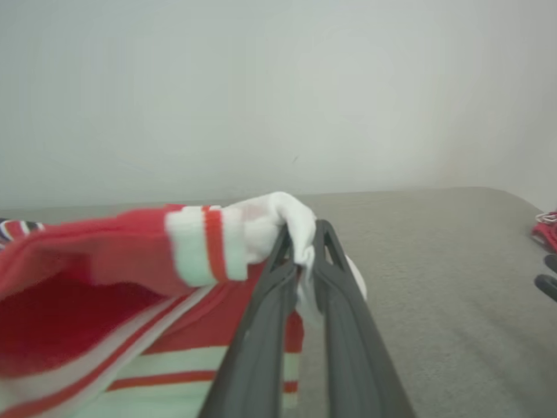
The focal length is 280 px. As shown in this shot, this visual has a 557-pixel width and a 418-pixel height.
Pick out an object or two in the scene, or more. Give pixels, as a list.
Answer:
- white cloth [279,224]

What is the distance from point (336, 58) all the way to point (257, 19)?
14.3 cm

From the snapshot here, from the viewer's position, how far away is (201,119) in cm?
45.9

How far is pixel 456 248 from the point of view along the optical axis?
367mm

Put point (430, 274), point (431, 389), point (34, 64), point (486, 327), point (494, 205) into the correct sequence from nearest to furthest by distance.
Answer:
point (431, 389) → point (486, 327) → point (430, 274) → point (34, 64) → point (494, 205)

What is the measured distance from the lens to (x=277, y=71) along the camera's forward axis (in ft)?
1.508

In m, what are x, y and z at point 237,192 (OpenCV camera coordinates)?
(-0.075, -0.030, 0.539)

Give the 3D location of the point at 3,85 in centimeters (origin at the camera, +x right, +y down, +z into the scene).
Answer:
(-34.2, -15.5, 36.5)

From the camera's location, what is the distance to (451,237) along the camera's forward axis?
391 mm

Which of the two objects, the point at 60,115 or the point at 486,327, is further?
the point at 60,115

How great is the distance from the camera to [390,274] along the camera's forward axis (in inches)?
11.86

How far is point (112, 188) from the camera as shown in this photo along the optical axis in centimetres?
46.4

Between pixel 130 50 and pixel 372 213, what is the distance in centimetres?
40.9

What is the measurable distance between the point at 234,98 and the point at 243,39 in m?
0.084

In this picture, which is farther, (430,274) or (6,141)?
(6,141)

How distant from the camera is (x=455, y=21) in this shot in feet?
1.647

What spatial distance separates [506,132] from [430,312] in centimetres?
70.5

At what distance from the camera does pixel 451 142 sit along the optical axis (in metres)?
0.653
